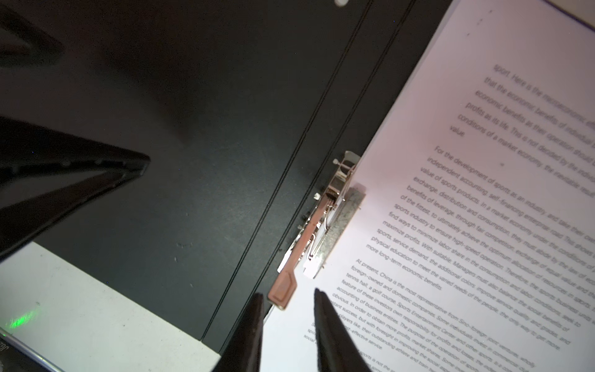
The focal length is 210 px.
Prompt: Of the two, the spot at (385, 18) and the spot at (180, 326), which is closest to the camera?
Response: spot at (385, 18)

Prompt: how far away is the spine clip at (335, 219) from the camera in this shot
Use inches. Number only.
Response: 5.6

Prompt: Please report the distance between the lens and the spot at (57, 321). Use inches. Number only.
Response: 8.7

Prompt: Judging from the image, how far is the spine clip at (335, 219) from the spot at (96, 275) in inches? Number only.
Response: 8.7

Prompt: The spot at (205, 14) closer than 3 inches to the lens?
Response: no

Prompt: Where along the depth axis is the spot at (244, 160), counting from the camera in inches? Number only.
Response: 5.7

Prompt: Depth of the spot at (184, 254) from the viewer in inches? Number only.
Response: 6.7

